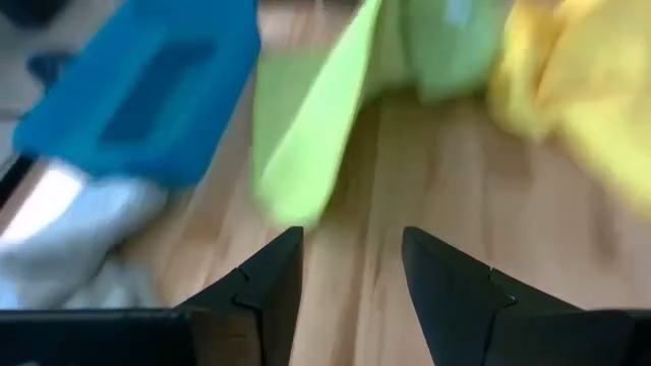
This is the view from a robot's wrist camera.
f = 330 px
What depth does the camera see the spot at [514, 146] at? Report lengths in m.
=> ~0.285 m
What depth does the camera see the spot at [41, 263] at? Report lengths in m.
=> ~0.254 m
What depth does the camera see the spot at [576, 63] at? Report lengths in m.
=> ~0.283 m
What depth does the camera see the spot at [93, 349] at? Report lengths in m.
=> ~0.035 m
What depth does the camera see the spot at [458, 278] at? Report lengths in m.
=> ~0.071 m
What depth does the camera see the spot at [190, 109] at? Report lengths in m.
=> ~0.296 m
